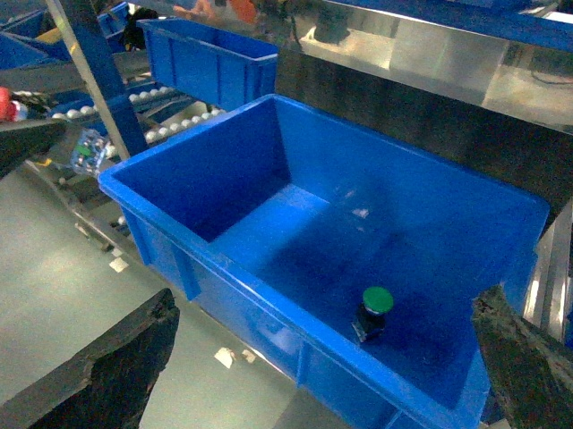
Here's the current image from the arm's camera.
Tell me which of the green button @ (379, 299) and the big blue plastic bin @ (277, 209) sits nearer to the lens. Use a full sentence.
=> The green button @ (379, 299) and the big blue plastic bin @ (277, 209) differ in depth, and the closer of them is the green button.
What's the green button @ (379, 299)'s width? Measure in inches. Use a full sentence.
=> To fit around the green button @ (379, 299), the fingers should spread 1.4 in.
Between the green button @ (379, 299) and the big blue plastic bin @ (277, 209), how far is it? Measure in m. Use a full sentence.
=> The distance separating the big blue plastic bin @ (277, 209) and the green button @ (379, 299) is roughly 0.283 m.
